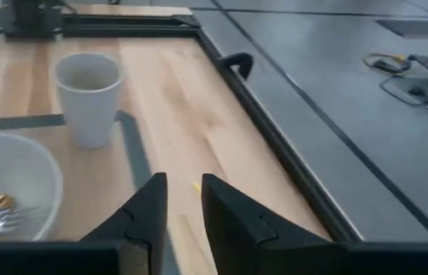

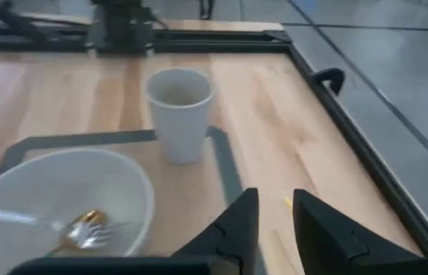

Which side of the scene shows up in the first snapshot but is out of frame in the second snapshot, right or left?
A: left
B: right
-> B: right
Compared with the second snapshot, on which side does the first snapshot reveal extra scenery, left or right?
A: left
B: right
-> B: right
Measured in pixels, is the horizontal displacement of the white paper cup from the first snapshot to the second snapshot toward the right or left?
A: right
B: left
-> A: right
